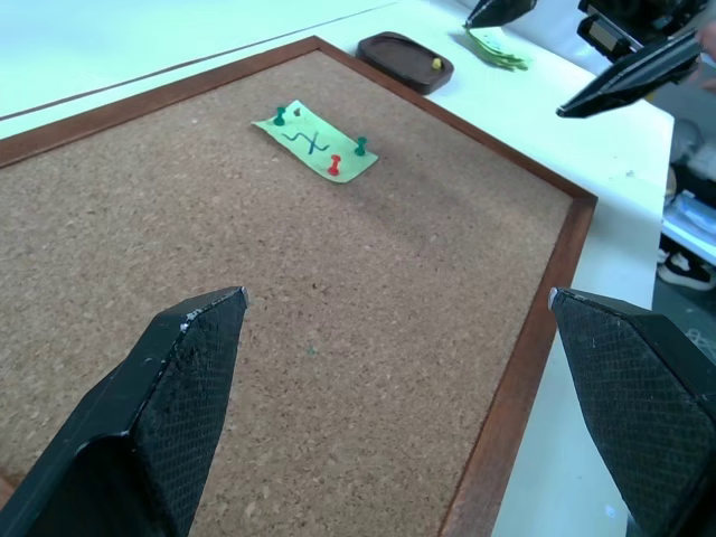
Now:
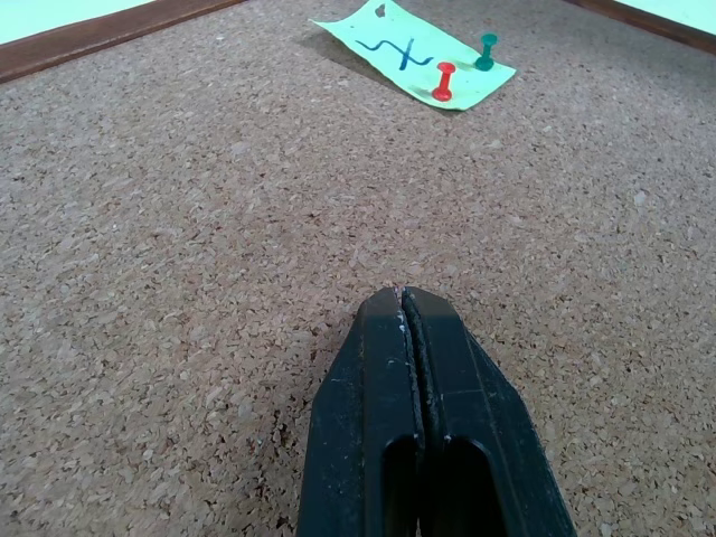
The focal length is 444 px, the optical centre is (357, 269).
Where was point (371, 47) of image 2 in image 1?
[291, 138]
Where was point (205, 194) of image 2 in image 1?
[201, 226]
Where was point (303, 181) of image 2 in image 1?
[255, 222]
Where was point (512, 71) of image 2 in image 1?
[376, 157]
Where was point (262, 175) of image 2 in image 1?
[231, 217]
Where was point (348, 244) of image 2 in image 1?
[280, 256]
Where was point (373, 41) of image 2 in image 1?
[292, 134]
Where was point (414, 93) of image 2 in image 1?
[317, 170]
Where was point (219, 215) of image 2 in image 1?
[211, 238]
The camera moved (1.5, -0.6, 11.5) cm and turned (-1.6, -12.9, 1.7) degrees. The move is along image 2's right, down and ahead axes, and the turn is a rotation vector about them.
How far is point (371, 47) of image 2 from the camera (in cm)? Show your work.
Same point in image 1: (291, 138)
Lens distortion: small
With the camera's turn undone = (291, 138) rotated by (1.6, 12.9, -1.7) degrees = (387, 126)
Parallax in y = 126 - 47 = 79 px
Pixels from centre = 126 - 269 = -143 px
Depth = (focal length · move down - pixels from centre · move ahead) / parallax = (444 · (-0.6) - (-143) · 11.5) / 79 = (-266.4 - (-1644.5)) / 79 = 1378.1 / 79 = 17.4 cm
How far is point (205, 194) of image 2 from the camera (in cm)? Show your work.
Same point in image 1: (201, 226)
Lens distortion: small
With the camera's turn undone = (201, 226) rotated by (1.6, 12.9, -1.7) degrees = (305, 219)
Parallax in x = 305 - 205 = 100 px
Pixels from centre = 305 - 357 = -52 px
Depth = (focal length · move right - pixels from centre · move ahead) / parallax = (444 · 1.5 - (-52) · 11.5) / 100 = (666 - (-598)) / 100 = 1264 / 100 = 12.6 cm
